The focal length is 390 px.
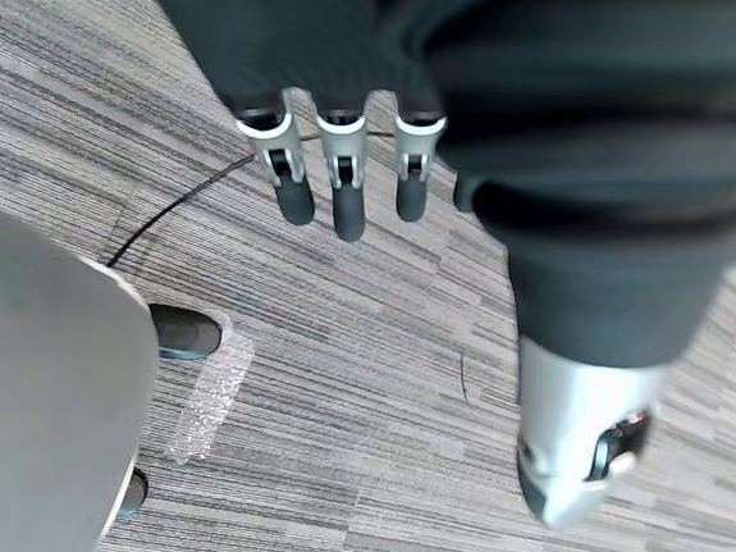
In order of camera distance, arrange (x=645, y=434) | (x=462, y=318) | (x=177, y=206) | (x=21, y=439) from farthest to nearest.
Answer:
(x=462, y=318) > (x=177, y=206) > (x=645, y=434) > (x=21, y=439)

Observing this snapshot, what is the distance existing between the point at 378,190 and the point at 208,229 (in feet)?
0.917

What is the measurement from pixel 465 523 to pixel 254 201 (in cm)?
67.6

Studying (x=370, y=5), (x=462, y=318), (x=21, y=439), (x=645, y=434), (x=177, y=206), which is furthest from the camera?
(x=462, y=318)

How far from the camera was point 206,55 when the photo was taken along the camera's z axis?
0.090m

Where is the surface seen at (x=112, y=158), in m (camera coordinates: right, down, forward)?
(-0.341, -0.156, 0.556)

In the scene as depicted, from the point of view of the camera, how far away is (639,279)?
0.315ft

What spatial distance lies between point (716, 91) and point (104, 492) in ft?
0.680

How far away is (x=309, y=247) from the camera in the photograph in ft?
2.091

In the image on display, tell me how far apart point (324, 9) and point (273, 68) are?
25 millimetres

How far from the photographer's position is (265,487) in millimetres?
589

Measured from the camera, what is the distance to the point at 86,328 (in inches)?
5.94

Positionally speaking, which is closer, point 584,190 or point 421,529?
point 584,190

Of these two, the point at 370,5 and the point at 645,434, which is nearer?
the point at 370,5

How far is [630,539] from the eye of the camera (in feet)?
2.756

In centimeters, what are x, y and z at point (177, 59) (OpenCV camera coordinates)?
(-26.8, -30.5, 59.0)

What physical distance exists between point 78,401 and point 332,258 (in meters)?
0.516

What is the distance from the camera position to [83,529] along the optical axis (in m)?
0.136

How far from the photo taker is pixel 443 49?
0.080m

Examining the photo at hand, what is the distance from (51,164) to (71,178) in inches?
0.96

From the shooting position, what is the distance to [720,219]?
0.084 m

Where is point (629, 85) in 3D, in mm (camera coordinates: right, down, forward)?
(47, -34, 69)

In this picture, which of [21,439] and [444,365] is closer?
[21,439]
